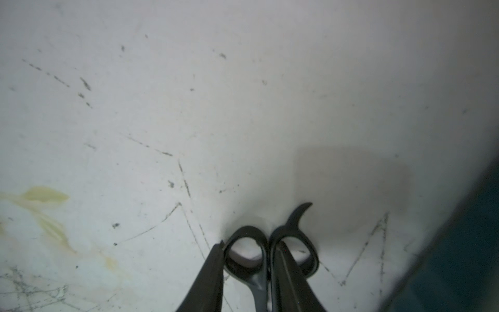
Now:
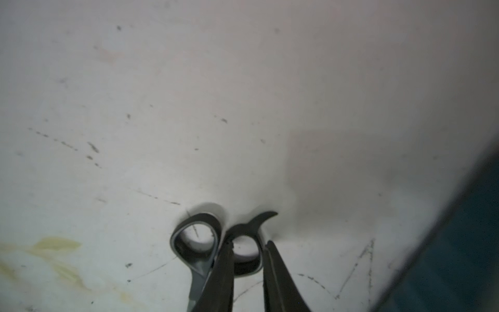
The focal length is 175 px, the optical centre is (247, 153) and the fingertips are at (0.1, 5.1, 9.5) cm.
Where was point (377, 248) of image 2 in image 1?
[391, 225]
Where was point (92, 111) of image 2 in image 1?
[86, 40]
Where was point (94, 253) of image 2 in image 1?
[81, 209]
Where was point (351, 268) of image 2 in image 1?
[361, 248]
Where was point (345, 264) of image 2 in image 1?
[353, 242]
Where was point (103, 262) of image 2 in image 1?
[89, 219]
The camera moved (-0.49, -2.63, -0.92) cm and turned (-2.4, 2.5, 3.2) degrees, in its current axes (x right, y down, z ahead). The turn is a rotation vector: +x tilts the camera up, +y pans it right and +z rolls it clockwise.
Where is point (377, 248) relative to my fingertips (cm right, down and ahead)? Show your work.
Same point in image 1: (391, 225)
Lens distortion: small
Corrected for the turn = (391, 225) rotated by (2.4, -2.5, -3.2) degrees = (380, 207)
Shift in y = 207 - 248 = -41 px
Pixels from centre = 207 - 153 = 54 px
Depth = (focal length * move down - pixels from centre * move ahead) / shift = (175 * (-2.63) - 54 * (-0.92)) / (-41) = (-460.25 - (-49.68)) / (-41) = -410.57 / (-41) = 10.0 cm
Right of the camera ≈ 7.5 cm
Down from the camera ≈ 5.1 cm
Offset = (right, down, depth) - fingertips = (7.5, 5.1, 10.0) - (0.1, 5.1, 9.5) = (7.4, 0.0, 0.5) cm
Between the fingers? no
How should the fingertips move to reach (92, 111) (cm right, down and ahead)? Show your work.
Same point in image 1: (86, 40)
Lens distortion: small
Corrected for the turn = (86, 40) rotated by (2.4, -2.5, -3.2) degrees = (59, 34)
Shift in y = 34 - 111 = -77 px
Pixels from centre = 34 - 153 = -119 px
Depth = (focal length * move down - pixels from centre * move ahead) / shift = (175 * (-2.63) - (-119) * (-0.92)) / (-77) = (-460.25 - 109.48) / (-77) = -569.73 / (-77) = 7.4 cm
Right of the camera = (x - centre x) * depth / focal length = (92 - 247) * 7.4 / 175 = -6.6 cm
Down from the camera = (y - centre y) * depth / focal length = (111 - 153) * 7.4 / 175 = -1.8 cm
Offset = (right, down, depth) - fingertips = (-6.6, -1.8, 7.4) - (0.1, 5.1, 9.5) = (-6.7, -6.9, -2.1) cm
Between the fingers? no
